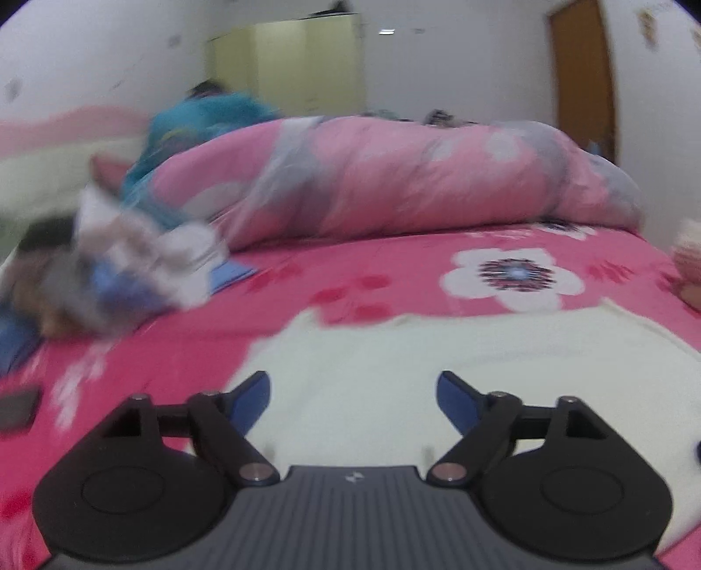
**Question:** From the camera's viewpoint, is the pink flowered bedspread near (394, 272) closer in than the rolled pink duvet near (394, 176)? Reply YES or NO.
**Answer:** YES.

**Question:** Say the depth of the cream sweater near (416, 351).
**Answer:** 26.9 centimeters.

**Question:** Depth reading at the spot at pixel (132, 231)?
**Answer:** 37.1 centimeters.

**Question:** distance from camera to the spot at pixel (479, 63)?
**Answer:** 187.6 centimeters.

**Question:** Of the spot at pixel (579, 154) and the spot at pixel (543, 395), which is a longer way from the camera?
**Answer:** The spot at pixel (579, 154).

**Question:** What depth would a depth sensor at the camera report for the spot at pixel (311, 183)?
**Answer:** 57.6 centimeters.

